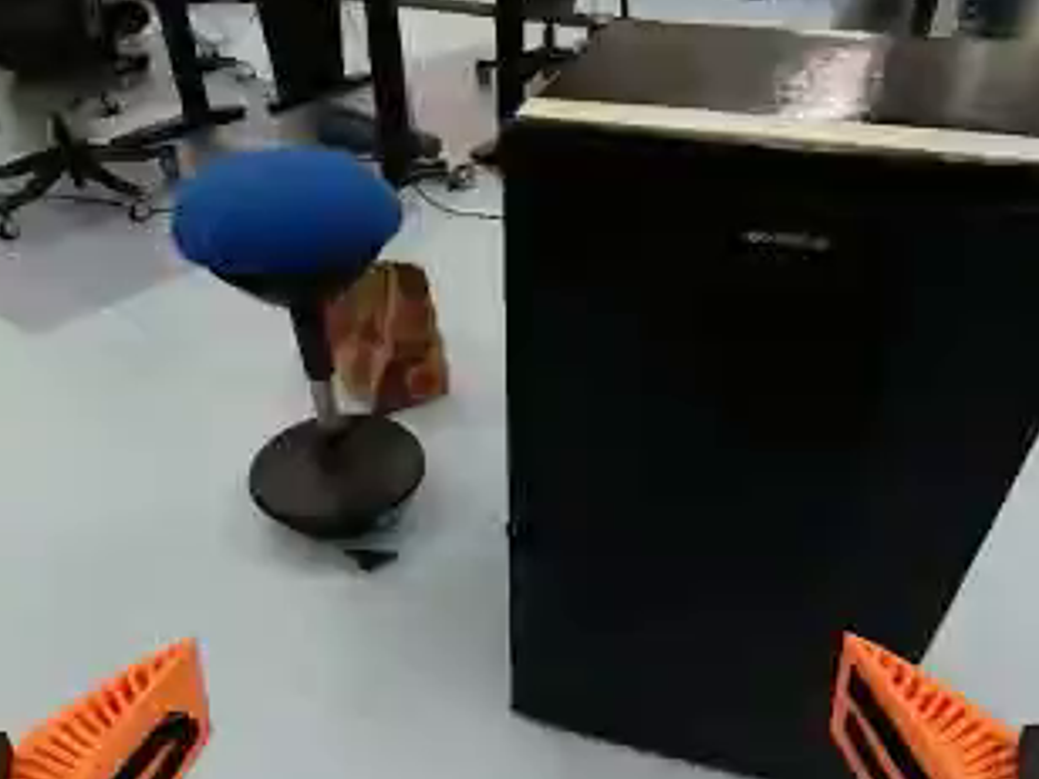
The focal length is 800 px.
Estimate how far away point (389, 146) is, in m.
2.452
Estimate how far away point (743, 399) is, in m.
0.698
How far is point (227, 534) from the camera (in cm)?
139.2
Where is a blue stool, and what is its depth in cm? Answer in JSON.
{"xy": [288, 227], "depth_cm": 101.6}
